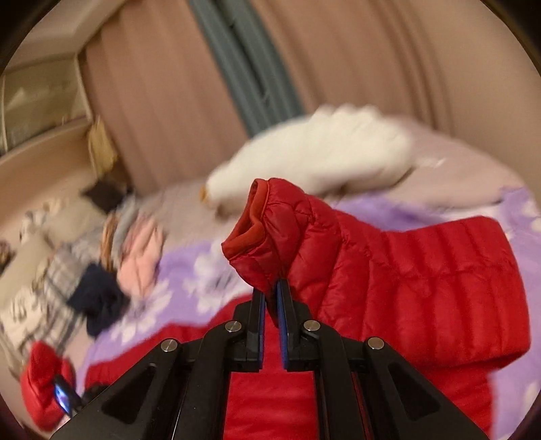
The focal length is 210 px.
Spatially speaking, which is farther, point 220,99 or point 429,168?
point 220,99

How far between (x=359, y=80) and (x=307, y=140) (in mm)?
824

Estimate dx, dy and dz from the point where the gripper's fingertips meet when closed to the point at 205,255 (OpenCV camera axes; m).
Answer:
(-0.168, 0.027, 0.420)

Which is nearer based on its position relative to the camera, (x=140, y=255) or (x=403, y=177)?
(x=403, y=177)

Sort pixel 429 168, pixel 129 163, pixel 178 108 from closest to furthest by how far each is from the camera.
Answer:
pixel 429 168
pixel 178 108
pixel 129 163

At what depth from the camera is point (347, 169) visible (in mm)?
396

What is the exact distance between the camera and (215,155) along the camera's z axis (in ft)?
4.028

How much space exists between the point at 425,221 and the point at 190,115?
4.312 ft

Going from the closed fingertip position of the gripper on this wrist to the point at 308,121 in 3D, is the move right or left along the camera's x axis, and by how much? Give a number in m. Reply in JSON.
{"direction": "right", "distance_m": 0.103}

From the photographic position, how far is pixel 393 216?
1.164 ft

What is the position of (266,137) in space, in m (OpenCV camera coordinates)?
(-0.002, -0.256, 0.529)

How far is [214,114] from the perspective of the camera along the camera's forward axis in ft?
3.553

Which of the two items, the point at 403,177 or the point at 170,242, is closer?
the point at 403,177

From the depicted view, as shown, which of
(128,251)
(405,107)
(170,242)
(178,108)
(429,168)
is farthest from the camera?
(178,108)

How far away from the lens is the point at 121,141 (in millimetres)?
1234

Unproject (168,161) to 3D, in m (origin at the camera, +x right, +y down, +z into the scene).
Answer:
(-0.692, -0.494, 1.296)

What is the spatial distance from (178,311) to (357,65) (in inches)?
52.70

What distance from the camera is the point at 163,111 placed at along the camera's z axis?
3.615 ft

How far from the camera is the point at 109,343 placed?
435 millimetres

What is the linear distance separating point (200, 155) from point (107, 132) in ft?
2.638

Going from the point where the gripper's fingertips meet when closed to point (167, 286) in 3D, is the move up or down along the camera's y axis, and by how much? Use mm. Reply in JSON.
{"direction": "down", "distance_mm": 132}

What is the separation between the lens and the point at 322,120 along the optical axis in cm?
43.5

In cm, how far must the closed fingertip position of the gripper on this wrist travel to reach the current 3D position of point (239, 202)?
45.2

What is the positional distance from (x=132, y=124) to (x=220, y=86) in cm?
75.5

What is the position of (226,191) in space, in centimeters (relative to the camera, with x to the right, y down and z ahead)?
(-10.8, -10.7, 53.5)

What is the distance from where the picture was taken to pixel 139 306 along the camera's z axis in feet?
1.794

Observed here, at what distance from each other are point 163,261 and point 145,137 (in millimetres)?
1106
